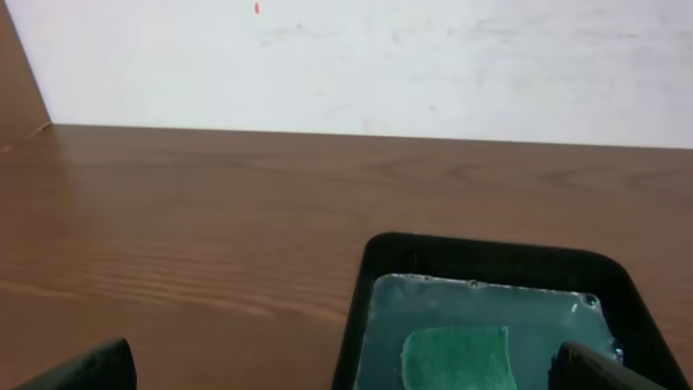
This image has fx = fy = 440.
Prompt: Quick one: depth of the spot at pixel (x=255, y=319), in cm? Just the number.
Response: 32.3

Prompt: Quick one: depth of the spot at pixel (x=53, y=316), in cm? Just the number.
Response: 32.7

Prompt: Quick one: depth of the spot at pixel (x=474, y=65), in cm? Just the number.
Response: 54.3

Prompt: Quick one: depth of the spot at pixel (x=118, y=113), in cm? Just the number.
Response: 65.2

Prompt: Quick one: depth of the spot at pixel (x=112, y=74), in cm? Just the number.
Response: 61.9

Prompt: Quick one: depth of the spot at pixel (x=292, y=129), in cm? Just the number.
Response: 62.3

